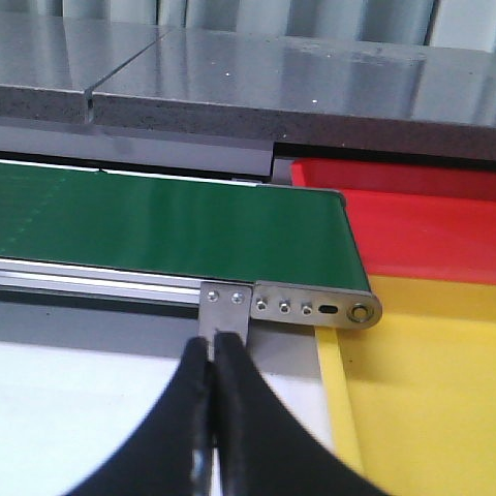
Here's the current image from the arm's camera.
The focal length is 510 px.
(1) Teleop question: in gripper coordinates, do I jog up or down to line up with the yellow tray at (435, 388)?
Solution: down
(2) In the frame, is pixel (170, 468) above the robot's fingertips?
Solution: no
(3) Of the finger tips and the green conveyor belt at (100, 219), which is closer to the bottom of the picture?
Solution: the finger tips
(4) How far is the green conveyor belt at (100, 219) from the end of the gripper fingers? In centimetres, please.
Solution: 28.1 cm
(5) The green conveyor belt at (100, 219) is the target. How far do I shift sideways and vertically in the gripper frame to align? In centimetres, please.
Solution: left 8.6 cm; down 5.1 cm
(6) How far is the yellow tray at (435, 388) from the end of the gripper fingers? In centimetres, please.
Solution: 27.7 cm
